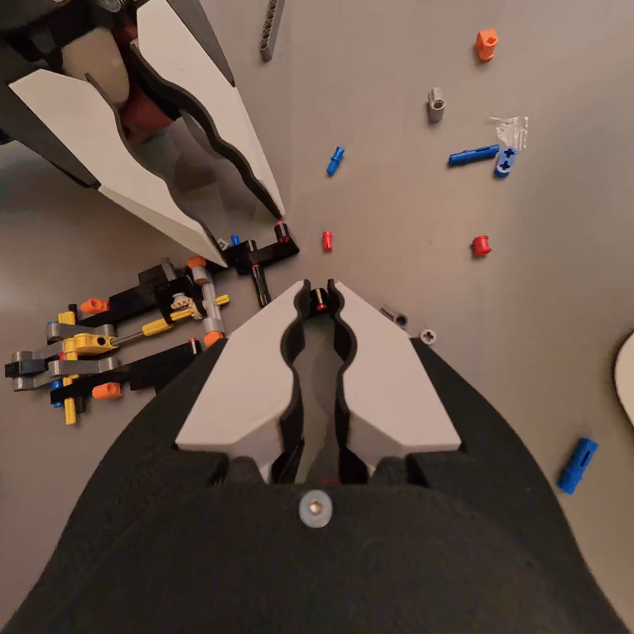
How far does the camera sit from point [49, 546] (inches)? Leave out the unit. 6.8
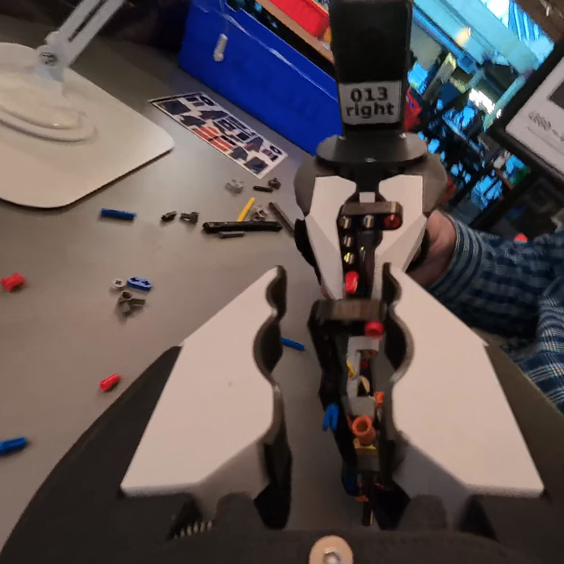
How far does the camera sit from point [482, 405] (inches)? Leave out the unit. 2.7
